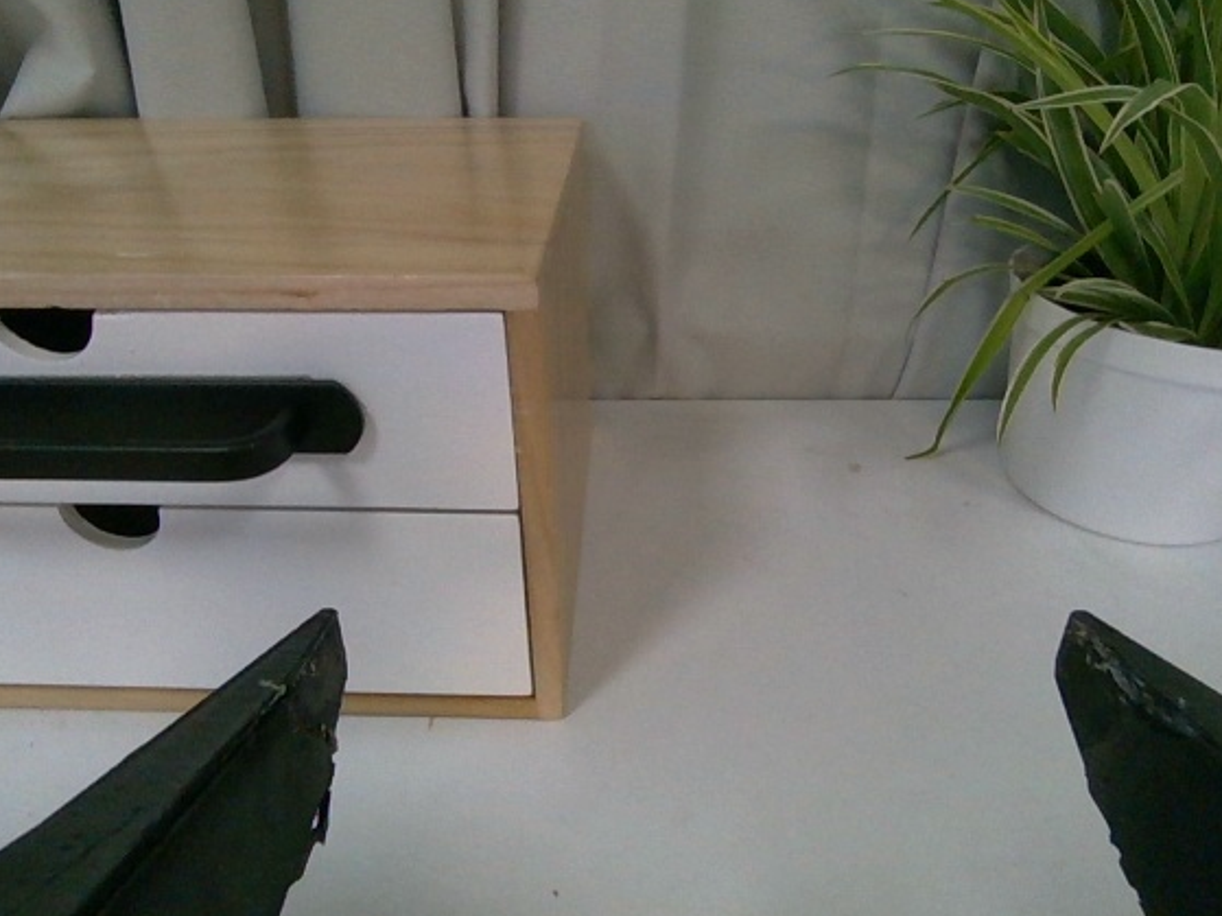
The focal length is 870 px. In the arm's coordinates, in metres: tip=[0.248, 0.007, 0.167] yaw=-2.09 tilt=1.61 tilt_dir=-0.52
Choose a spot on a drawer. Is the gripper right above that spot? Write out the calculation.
Drawer: pixel (427, 370)
Going straight down, the gripper lands: below the image
Offset right in the image ≈ -0.072 m
Offset up in the image ≈ 0.194 m
Image right, in the arm's axes = (cos(yaw), sin(yaw)) = (cos(-2.09), sin(-2.09)) = (-0.496, -0.868)
Image up, in the arm's axes = (-sin(yaw), cos(yaw)) = (0.868, -0.496)
Move = offset right × image right + offset up × image up = -0.072 × (-0.496, -0.868) + 0.194 × (0.868, -0.496) = (0.204, -0.034) m
Goal = tip + move = (0.248, 0.007) + (0.204, -0.034) = (0.452, -0.027) m
Length of the move = √(0.204² + (-0.034)²) = 0.207 m
Lined up (within 0.02 m)? 0.207 ≥ 0.02, so no
